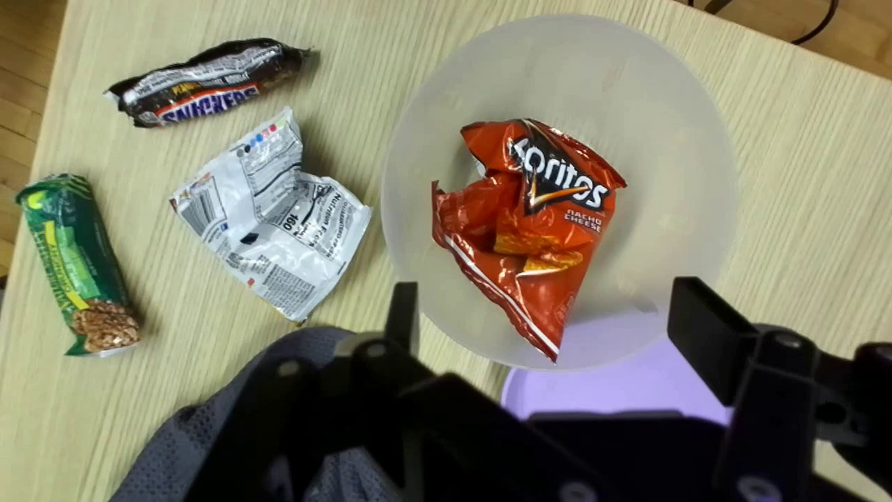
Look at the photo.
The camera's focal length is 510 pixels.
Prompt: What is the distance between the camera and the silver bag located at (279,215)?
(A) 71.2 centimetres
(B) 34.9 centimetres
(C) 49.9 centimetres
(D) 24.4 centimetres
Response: (B)

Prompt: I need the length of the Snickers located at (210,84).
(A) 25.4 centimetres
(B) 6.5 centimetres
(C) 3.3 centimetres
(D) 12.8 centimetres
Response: (D)

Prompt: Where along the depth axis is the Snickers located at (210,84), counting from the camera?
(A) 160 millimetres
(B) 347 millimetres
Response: (B)

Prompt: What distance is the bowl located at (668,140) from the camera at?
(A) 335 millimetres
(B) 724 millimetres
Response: (A)

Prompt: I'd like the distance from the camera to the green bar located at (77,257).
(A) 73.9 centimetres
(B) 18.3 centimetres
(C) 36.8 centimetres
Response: (C)

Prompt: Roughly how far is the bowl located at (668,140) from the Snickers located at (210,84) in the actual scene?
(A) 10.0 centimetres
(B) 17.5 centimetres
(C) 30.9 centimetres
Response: (C)

